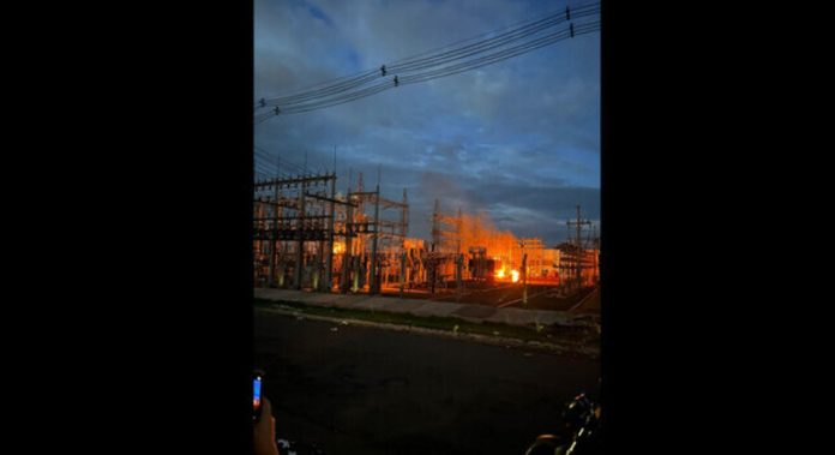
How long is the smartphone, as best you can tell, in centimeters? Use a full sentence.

The physical length of the smartphone comes to roughly 14 centimeters.

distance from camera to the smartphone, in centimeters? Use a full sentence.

In this image, the depth of the smartphone is roughly 129 centimeters.

